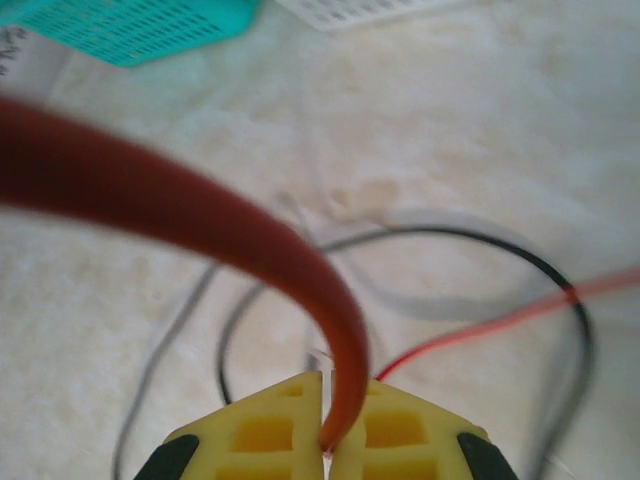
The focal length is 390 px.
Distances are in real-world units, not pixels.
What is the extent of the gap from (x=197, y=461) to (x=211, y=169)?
0.24m

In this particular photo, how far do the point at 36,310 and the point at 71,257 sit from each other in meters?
0.06

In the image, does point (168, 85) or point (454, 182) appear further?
point (168, 85)

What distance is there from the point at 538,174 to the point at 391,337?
0.300 feet

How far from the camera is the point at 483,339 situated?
0.499 feet

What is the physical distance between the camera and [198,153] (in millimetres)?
292

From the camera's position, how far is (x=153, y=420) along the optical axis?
0.23 meters

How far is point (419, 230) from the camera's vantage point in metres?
0.18

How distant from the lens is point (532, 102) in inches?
6.77

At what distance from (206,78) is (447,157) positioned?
227 millimetres

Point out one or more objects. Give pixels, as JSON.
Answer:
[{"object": "red cable", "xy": [200, 215]}]

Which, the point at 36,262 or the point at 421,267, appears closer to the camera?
the point at 421,267

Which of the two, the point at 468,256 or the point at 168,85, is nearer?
the point at 468,256

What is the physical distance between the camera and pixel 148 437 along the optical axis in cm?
22.6

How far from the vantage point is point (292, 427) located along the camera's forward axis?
0.07 metres

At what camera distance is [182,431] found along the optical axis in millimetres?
65

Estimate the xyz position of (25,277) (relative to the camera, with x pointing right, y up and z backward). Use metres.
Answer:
(-0.286, -0.032, -0.377)

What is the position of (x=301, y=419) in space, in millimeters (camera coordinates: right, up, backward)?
(-3, -31, -69)
